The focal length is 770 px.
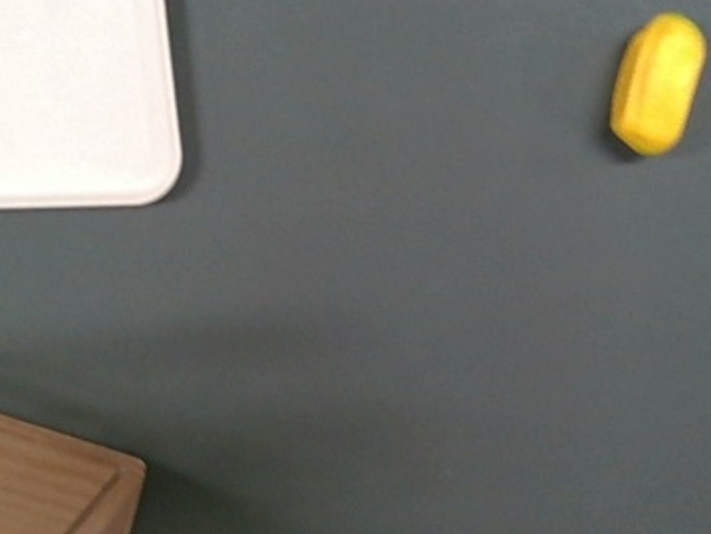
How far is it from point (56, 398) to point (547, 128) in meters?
0.39

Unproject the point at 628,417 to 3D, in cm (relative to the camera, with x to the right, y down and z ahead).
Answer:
(19.7, 10.9, 53.3)

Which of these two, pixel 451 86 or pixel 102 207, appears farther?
pixel 102 207

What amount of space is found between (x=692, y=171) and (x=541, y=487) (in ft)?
0.82

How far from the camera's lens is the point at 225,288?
53.4 cm

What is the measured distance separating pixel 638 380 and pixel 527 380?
79 mm

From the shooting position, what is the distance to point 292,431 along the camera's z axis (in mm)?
557

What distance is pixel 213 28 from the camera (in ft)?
1.61

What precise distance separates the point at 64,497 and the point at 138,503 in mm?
86

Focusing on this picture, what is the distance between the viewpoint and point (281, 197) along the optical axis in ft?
1.69

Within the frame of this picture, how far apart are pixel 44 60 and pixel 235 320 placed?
0.20 meters

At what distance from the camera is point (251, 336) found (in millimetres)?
541

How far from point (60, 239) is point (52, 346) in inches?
3.10

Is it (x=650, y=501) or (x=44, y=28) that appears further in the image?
(x=650, y=501)

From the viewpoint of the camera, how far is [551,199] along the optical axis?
499 millimetres

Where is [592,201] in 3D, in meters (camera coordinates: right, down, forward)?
(0.158, -0.043, 0.497)

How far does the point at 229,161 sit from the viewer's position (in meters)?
0.51

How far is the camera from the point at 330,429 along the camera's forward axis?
554 millimetres

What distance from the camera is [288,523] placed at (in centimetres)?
57.6

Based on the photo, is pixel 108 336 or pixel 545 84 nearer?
pixel 545 84

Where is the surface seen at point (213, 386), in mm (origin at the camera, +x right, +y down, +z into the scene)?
(-100, 85, 553)
